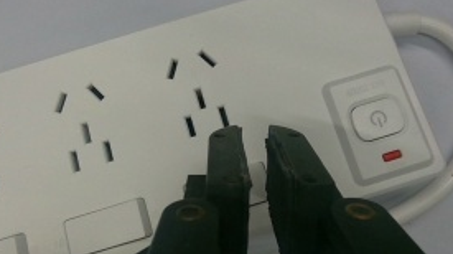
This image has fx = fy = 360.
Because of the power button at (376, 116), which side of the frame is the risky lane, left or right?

right

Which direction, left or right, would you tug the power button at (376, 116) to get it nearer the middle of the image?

left

